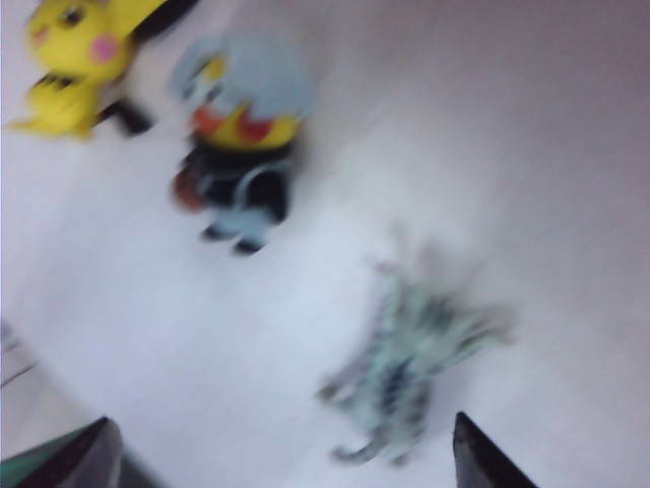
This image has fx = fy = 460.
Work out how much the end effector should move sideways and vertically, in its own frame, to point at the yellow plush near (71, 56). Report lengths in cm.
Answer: 7.7 centimeters left, 5.5 centimeters up
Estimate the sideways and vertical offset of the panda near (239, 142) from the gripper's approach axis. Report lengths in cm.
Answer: 1.8 centimeters left, 3.8 centimeters up
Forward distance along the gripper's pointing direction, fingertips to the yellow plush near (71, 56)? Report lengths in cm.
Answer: Around 9.6 centimeters
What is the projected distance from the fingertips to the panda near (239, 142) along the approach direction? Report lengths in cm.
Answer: Around 6.1 centimeters
